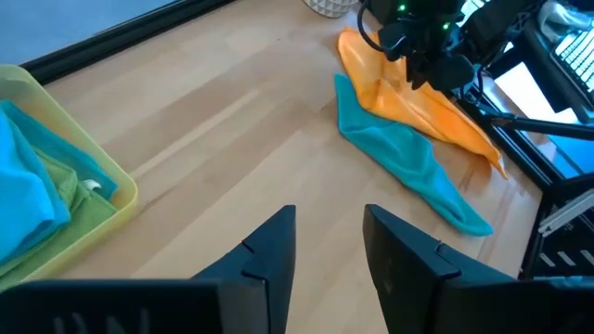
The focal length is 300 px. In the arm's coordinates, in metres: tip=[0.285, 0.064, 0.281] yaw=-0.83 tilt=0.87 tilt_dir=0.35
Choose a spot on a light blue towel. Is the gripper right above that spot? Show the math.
Light blue towel: at (28, 186)
Where the gripper would land: (206, 281)
Gap right in the picture ≈ -0.180 m
Gap up in the picture ≈ 0.074 m
Picture right, in the arm's axes = (cos(yaw), sin(yaw)) = (cos(-0.83), sin(-0.83)) = (0.675, -0.738)
Picture up, in the arm's axes = (-sin(yaw), cos(yaw)) = (0.738, 0.675)
Move = gap right × picture right + gap up × picture up = -0.180 × (0.675, -0.738) + 0.074 × (0.738, 0.675) = (-0.067, 0.183) m
Goal = tip + move = (0.285, 0.064) + (-0.067, 0.183) = (0.218, 0.247) m
Distance to move = √((-0.067)² + 0.183²) = 0.195 m
Lined up (within 0.02 m)? 0.195 ≥ 0.02, so no
